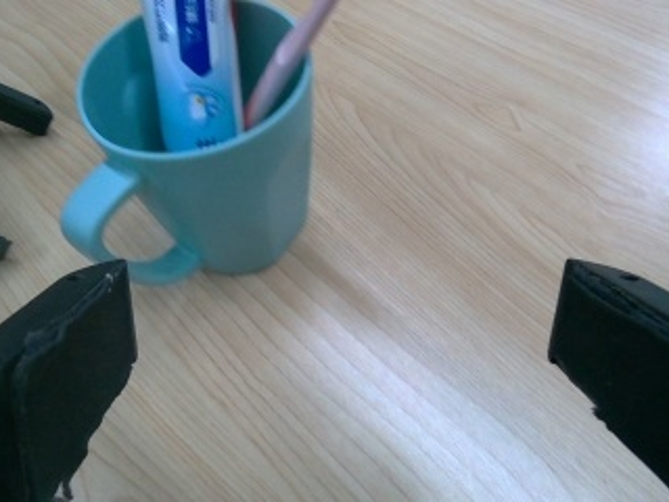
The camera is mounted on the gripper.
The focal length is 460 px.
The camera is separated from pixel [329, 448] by 0.19 m.
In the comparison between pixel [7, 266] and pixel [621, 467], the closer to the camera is pixel [621, 467].
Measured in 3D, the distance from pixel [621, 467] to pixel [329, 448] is 0.12 m.
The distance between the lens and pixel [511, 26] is 0.32 m.
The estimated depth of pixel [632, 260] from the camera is 0.23 m.
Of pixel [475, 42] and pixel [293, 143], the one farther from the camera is pixel [475, 42].
